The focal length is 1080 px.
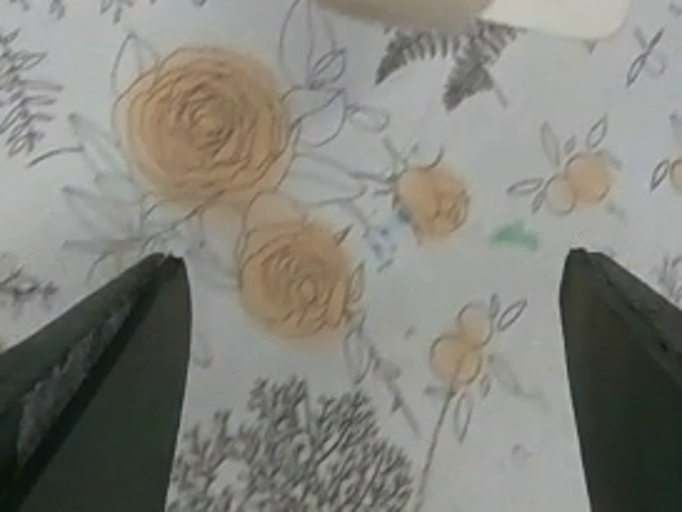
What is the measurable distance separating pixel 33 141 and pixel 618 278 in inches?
6.13

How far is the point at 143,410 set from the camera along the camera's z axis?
12.7 cm

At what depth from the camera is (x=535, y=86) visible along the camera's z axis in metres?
0.280

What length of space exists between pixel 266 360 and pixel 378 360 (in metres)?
0.026

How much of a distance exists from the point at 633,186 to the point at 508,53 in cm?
4.8

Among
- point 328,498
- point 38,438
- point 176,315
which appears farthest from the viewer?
point 328,498

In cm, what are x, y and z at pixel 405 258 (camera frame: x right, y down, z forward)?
(1.6, 0.0, 26.1)

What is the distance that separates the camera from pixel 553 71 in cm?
28.3

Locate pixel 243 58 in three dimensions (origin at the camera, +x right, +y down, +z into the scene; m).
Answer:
(-0.024, -0.048, 0.261)

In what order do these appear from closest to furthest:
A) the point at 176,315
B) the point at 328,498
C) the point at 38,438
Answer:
1. the point at 38,438
2. the point at 176,315
3. the point at 328,498

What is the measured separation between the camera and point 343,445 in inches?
9.76

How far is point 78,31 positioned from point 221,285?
0.225 ft

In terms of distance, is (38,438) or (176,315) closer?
(38,438)

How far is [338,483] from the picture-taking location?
9.67 inches

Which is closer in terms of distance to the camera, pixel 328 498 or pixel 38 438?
pixel 38 438

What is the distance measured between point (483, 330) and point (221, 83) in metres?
0.087

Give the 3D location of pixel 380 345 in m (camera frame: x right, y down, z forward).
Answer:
(0.009, 0.020, 0.255)

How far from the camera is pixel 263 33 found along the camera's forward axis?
26.4 centimetres

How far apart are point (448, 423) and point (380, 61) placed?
90 mm

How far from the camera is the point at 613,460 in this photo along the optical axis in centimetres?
11.9

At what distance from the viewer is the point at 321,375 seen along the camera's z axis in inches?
9.83

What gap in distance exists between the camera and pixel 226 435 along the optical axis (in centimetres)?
24.2

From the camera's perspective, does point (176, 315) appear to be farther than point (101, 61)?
No
